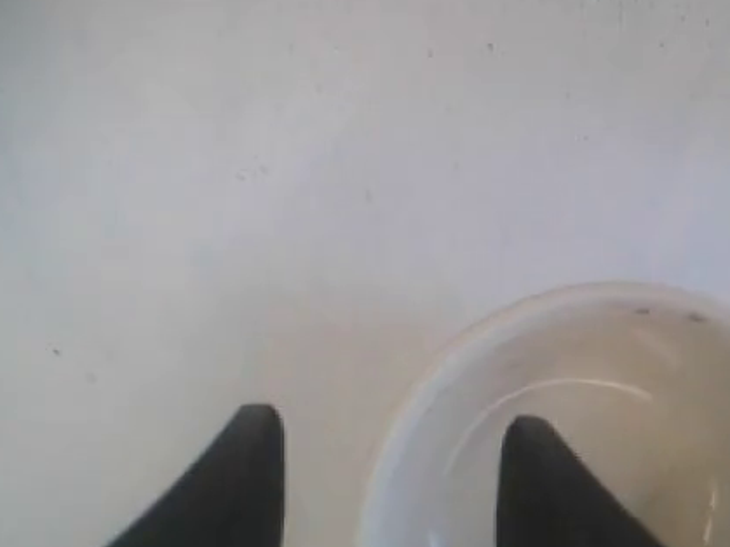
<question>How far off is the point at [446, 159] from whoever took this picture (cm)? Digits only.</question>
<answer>25.3</answer>
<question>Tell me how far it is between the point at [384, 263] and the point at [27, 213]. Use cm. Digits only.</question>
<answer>10.3</answer>
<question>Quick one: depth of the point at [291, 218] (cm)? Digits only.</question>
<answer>25.2</answer>
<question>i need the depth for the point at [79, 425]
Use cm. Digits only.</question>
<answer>24.7</answer>
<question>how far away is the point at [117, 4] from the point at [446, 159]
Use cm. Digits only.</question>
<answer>10.6</answer>
